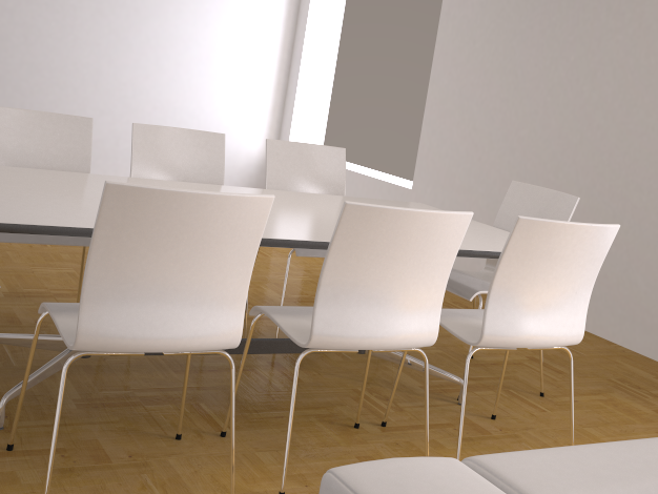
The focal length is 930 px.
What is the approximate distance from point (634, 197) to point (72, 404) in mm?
3519

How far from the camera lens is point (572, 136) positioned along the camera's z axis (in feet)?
19.4

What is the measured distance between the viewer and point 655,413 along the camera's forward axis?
4294 millimetres

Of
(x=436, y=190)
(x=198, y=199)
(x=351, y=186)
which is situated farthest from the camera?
(x=351, y=186)

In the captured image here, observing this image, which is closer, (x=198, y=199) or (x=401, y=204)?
(x=198, y=199)

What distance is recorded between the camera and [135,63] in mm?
8786

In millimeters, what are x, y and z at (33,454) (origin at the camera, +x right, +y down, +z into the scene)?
(-901, 629, 2947)

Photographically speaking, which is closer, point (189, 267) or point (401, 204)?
point (189, 267)

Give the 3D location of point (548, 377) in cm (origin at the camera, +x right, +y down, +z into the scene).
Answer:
(108, 64, 461)

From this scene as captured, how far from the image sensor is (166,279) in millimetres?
2557

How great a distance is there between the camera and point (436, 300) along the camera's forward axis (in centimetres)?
304

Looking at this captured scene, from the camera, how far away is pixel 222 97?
9265 mm

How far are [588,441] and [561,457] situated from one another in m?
2.80

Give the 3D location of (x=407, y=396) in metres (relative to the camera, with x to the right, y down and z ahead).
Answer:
(0.33, 0.63, 4.01)

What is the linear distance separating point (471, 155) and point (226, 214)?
4.55m

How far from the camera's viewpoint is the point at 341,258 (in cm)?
281

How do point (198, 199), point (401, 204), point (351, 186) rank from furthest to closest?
point (351, 186)
point (401, 204)
point (198, 199)

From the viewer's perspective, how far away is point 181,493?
2833 mm

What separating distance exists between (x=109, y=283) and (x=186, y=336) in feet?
0.88

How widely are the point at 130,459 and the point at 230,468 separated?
0.39 m

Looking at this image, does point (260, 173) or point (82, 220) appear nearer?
point (82, 220)

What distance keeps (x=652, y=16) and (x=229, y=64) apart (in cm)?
485

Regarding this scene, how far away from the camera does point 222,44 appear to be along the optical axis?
9139mm
